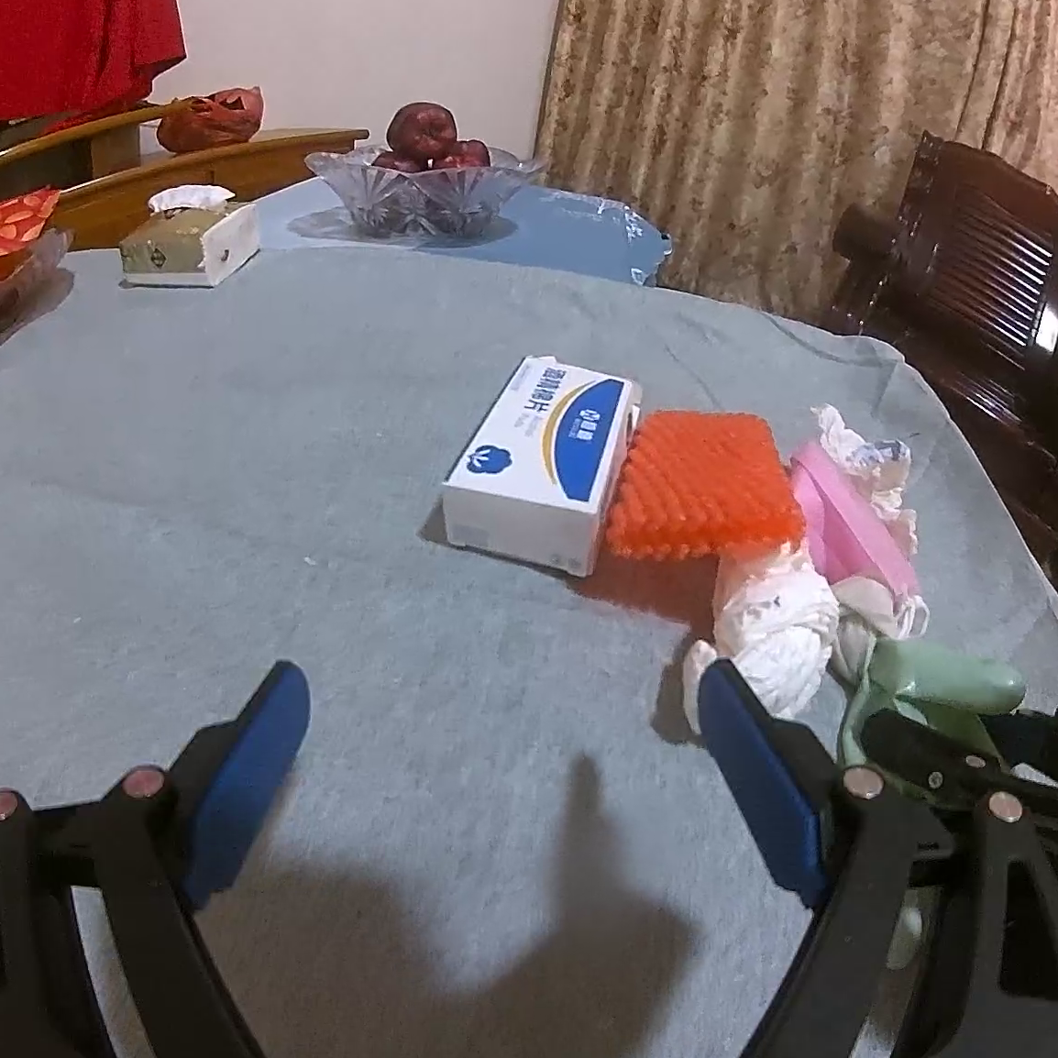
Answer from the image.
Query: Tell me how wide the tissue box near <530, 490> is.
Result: Roughly 2.3 in
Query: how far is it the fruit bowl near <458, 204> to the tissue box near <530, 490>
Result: Roughly 17.3 in
